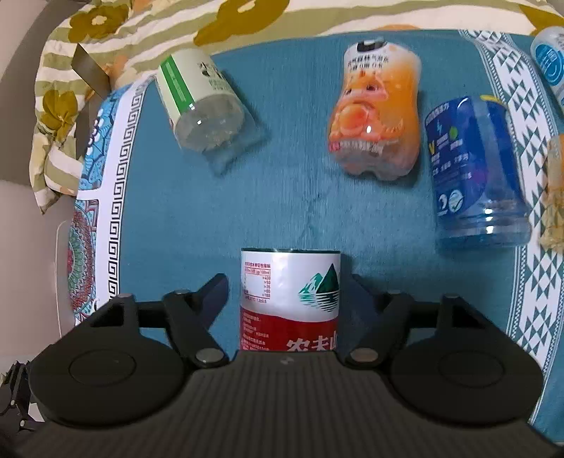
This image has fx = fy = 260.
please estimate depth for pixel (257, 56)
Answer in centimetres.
Approximately 23.4 centimeters.
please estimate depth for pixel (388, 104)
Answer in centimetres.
Approximately 13.1 centimeters.
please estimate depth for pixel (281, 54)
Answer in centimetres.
Approximately 22.4 centimeters.
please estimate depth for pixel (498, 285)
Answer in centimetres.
Approximately 14.2 centimeters.
